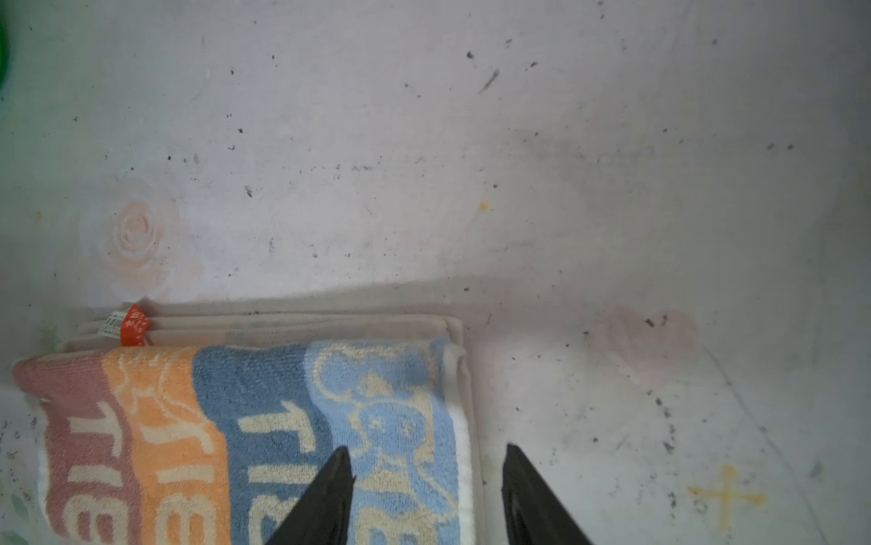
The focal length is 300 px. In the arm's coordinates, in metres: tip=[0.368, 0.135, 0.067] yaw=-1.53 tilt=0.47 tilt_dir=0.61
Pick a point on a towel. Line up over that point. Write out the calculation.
Towel: pixel (188, 443)
Spot straight below the gripper: (445, 411)
Error right in the image ≈ -0.147 m
Error up in the image ≈ -0.037 m
Image right, in the arm's axes = (cos(yaw), sin(yaw)) = (cos(-1.53), sin(-1.53)) = (0.041, -0.999)
Image up, in the arm's axes = (-sin(yaw), cos(yaw)) = (0.999, 0.041)
Move = error right × image right + error up × image up = -0.147 × (0.041, -0.999) + (-0.037) × (0.999, 0.041) = (-0.043, 0.145) m
Goal = tip + move = (0.368, 0.135) + (-0.043, 0.145) = (0.325, 0.280) m
Length of the move = √((-0.043)² + 0.145²) = 0.151 m
Lined up before moving (within 0.02 m)? 0.151 ≥ 0.02, so no
